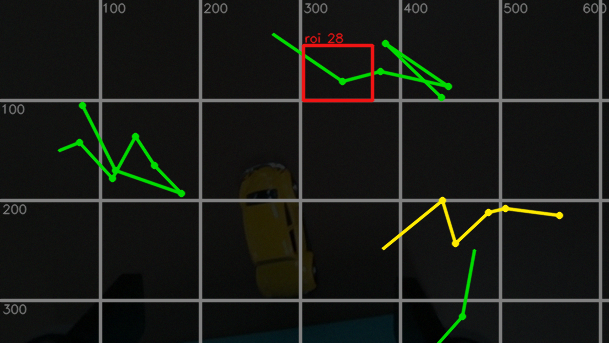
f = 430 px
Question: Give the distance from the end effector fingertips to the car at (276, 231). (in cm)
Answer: 16.2 cm

